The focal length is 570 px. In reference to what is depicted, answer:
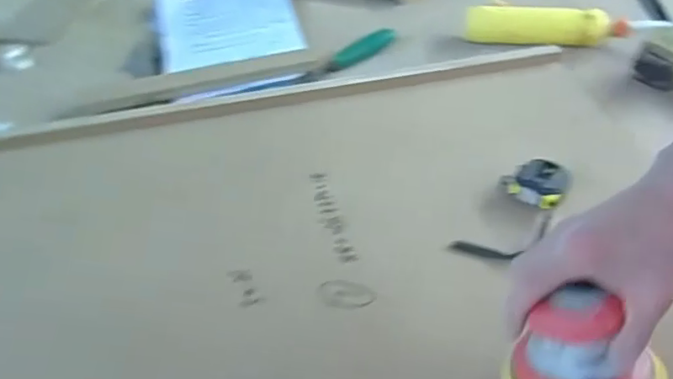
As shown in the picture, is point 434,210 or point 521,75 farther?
point 521,75

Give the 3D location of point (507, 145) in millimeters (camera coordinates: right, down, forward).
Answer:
(217, -56, 714)

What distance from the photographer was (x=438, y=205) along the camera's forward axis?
2.106ft

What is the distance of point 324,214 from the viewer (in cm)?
64.1

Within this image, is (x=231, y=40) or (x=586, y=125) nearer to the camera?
(x=586, y=125)

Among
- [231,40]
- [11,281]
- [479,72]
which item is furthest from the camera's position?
[231,40]

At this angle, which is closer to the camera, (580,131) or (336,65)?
(580,131)

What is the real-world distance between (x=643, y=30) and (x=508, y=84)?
0.243 m

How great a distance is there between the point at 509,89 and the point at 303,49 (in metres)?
0.313

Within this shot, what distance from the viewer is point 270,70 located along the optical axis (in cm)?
84.9

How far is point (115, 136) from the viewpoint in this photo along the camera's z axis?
76.6cm

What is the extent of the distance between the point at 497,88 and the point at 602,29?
0.681ft

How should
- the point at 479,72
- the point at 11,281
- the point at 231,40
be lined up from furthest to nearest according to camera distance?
1. the point at 231,40
2. the point at 479,72
3. the point at 11,281

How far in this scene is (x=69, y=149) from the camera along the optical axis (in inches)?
30.09

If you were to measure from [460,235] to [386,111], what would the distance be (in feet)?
0.763

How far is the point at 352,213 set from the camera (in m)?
0.638

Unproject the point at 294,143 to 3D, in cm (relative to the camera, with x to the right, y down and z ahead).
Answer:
(-5.1, -5.8, 73.2)

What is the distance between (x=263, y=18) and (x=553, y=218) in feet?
1.958

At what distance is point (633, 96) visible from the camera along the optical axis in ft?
2.528

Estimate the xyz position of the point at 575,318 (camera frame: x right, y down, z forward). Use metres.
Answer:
(0.162, 0.087, 0.373)

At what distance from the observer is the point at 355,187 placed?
67.3 cm

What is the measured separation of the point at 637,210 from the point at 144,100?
65.9cm

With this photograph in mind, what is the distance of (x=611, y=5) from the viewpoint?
100.8 centimetres
